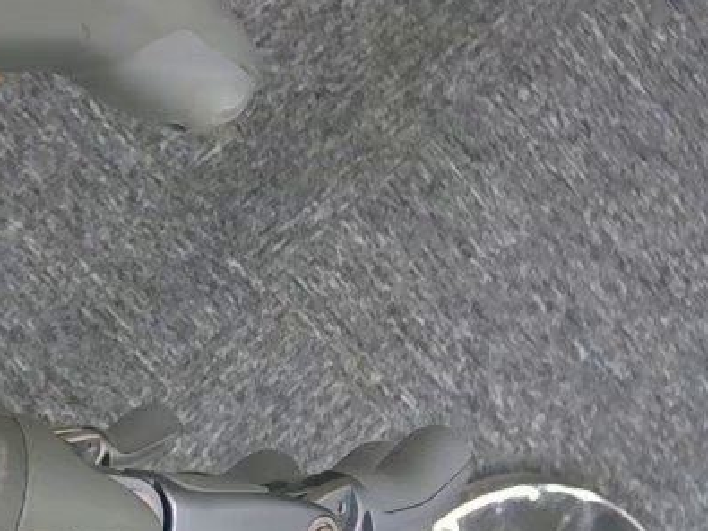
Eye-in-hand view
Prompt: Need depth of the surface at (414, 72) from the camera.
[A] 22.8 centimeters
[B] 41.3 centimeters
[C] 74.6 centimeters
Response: [C] 74.6 centimeters

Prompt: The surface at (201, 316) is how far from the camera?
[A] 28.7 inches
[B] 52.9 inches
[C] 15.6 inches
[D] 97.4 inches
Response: [A] 28.7 inches

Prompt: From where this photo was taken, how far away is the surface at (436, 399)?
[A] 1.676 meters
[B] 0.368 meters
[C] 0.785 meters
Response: [C] 0.785 meters

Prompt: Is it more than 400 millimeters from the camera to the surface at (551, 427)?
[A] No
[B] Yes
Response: [B] Yes

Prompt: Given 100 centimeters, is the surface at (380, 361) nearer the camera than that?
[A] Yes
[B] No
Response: [A] Yes

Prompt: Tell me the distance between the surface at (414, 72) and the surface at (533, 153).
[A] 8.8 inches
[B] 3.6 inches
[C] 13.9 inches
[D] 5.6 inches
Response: [D] 5.6 inches

